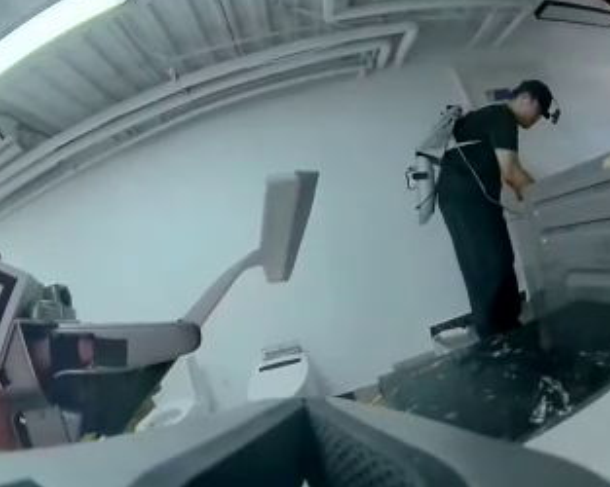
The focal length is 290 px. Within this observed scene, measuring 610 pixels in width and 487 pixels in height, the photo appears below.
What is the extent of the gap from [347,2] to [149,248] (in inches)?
92.79

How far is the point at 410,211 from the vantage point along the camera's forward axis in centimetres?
220.6

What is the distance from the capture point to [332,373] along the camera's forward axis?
2.12m

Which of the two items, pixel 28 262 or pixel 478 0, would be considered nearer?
pixel 478 0

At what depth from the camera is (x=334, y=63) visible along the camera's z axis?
2.19 metres

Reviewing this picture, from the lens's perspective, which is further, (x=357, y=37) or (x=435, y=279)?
(x=435, y=279)

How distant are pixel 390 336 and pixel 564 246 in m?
1.56

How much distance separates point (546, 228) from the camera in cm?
81.5

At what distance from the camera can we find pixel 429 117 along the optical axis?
2.27 metres

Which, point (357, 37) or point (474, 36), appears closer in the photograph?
point (357, 37)

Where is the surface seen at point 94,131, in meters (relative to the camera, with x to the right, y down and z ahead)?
(-1.649, -0.890, 1.944)

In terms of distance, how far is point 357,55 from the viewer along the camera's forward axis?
2.18 metres

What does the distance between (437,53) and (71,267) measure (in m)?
3.87

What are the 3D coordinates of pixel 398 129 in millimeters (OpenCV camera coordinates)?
(761, -931, 2259)

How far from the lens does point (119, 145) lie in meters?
2.19

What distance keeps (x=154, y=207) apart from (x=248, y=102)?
1.16 meters

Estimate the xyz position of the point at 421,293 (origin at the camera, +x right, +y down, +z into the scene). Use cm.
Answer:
(90.1, 38.0, 215.8)

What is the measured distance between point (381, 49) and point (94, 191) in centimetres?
271.3

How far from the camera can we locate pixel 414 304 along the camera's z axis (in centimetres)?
215.3

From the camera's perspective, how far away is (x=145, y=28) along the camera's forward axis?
5.216 ft

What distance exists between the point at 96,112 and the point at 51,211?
40.92 inches
